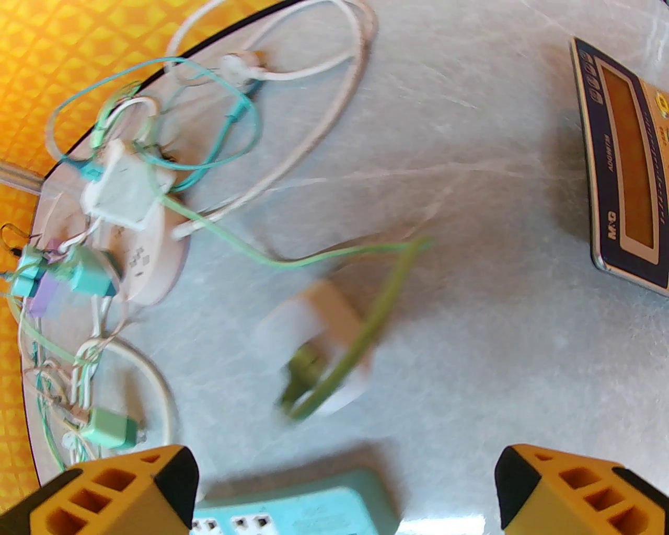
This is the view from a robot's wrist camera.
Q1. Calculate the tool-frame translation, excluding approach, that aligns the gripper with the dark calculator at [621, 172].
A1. It's 12.8 centimeters to the right and 8.0 centimeters up.

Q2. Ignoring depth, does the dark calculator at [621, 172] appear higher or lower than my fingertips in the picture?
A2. The dark calculator at [621, 172] is higher in the picture.

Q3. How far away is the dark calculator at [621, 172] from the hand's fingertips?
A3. Looks like 16.5 centimeters.

